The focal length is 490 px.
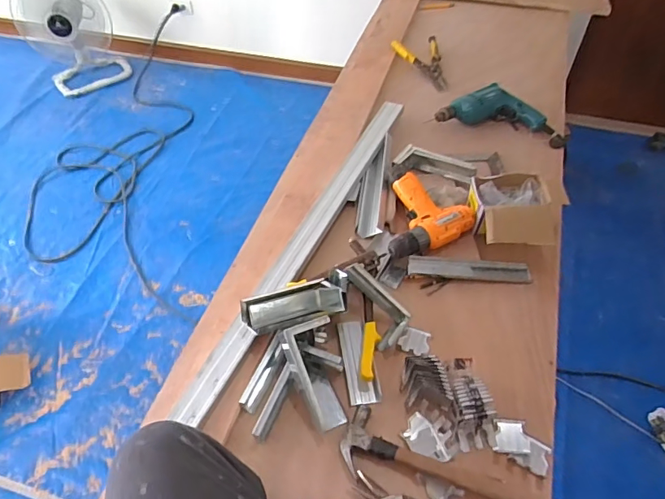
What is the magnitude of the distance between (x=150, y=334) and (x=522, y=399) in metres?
1.297

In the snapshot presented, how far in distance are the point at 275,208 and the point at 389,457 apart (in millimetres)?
545

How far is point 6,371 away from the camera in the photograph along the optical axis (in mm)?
1494

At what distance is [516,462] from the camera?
2.266ft

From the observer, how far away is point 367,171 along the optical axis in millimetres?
1091

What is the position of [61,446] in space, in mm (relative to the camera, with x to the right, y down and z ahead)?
(-802, 584, 1410)

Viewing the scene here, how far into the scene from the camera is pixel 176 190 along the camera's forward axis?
2137 millimetres

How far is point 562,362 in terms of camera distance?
1628 mm

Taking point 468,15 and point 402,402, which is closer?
point 402,402

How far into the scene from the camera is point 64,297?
178.5 cm

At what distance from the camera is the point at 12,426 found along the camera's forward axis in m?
1.461

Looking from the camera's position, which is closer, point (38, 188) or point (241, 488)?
point (241, 488)

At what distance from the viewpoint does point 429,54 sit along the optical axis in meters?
1.439

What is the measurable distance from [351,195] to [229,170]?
129.4cm

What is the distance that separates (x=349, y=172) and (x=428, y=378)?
50.2 centimetres

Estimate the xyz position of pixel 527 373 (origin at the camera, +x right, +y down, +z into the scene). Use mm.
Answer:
(321, 205, 792)

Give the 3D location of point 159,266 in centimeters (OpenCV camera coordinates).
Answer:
(-66.6, 6.5, 186.8)

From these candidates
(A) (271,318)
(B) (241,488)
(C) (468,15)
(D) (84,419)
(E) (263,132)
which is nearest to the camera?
(B) (241,488)

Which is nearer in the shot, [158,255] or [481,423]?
[481,423]

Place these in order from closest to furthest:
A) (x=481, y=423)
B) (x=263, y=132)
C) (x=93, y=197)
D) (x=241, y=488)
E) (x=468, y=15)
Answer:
1. (x=241, y=488)
2. (x=481, y=423)
3. (x=468, y=15)
4. (x=93, y=197)
5. (x=263, y=132)

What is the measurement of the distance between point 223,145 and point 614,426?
192.4cm

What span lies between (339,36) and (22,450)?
2.075 meters

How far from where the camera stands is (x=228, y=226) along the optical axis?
1.983m
